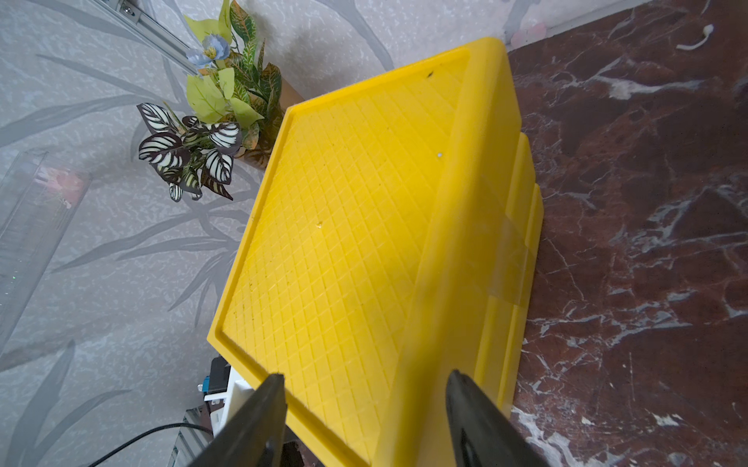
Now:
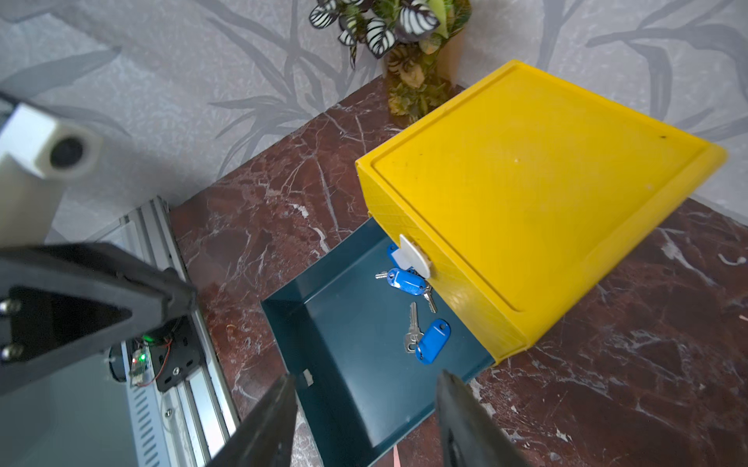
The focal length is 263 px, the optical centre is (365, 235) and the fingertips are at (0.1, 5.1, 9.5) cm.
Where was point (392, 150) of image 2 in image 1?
[230, 297]
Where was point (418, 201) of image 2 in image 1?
[259, 349]
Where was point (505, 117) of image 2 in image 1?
[299, 179]
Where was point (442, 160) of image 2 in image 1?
[267, 276]
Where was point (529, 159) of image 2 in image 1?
[328, 213]
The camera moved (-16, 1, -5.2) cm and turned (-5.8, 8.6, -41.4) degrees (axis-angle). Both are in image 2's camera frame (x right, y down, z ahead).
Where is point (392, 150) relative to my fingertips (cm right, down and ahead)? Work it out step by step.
Same point in image 1: (230, 297)
Lens distortion: small
Corrected for the turn = (230, 297) rotated by (5.8, -8.6, 41.4) degrees = (180, 147)
Parallax in x = 180 − 392 = -212 px
Pixels from centre = 180 − 365 = -185 px
Depth = (focal length × move right − pixels from centre × move ahead) ÷ parallax = (263 × (-16) − (-185) × (-5.2)) ÷ (-212) = (-4208 − 962) ÷ (-212) = -5170 ÷ (-212) = 24.4 cm
Right of the camera ≈ 2.5 cm
Down from the camera ≈ -7.4 cm
From the fingertips = (right, down, depth) − fingertips = (2.5, -7.4, 24.4) − (0.1, 5.1, 9.5) = (2.4, -12.5, 14.9) cm
Between the fingers? no
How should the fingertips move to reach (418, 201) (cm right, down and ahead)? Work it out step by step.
Same point in image 1: (259, 349)
Lens distortion: small
Corrected for the turn = (259, 349) rotated by (5.8, -8.6, 41.4) degrees = (171, 212)
Parallax in x = 171 − 418 = -247 px
Pixels from centre = 171 − 365 = -194 px
Depth = (focal length × move right − pixels from centre × move ahead) ÷ parallax = (263 × (-16) − (-194) × (-5.2)) ÷ (-247) = (-4208 − 1008.8) ÷ (-247) = -5216.8 ÷ (-247) = 21.1 cm
Right of the camera ≈ 4.2 cm
Down from the camera ≈ -2.5 cm
From the fingertips = (right, down, depth) − fingertips = (4.2, -2.5, 21.1) − (0.1, 5.1, 9.5) = (4.1, -7.6, 11.6) cm
Between the fingers? no
